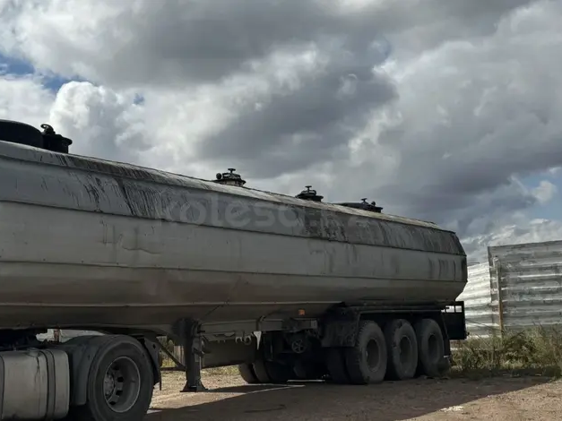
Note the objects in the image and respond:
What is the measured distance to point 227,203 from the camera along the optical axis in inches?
471

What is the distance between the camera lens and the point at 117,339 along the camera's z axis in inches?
380

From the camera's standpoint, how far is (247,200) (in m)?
12.5

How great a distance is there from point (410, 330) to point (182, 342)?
693cm

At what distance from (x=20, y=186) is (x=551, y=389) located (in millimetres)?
9741

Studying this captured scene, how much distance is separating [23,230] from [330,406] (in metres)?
5.81

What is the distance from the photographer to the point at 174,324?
11.4m

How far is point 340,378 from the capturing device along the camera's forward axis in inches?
612

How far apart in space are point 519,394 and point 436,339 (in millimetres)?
4916

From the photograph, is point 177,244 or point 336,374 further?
point 336,374

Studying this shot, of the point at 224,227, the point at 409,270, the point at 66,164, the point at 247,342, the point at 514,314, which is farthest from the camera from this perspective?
the point at 514,314

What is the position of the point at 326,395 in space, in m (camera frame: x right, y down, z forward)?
(0.79, 3.21, 13.72)

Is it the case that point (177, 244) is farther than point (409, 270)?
No

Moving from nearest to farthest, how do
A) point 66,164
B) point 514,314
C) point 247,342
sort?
point 66,164 → point 247,342 → point 514,314

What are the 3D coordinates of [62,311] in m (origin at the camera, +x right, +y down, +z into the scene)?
(-2.62, 1.21, 9.42)

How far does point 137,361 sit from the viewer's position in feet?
32.5

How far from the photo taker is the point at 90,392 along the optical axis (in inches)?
359

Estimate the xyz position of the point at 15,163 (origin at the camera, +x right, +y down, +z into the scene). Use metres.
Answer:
(-2.99, -0.53, 8.83)

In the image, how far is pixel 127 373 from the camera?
987 cm

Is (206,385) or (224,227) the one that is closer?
(224,227)

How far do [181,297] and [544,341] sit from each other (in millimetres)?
10650

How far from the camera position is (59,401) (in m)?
8.90

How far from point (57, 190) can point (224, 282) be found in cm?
329
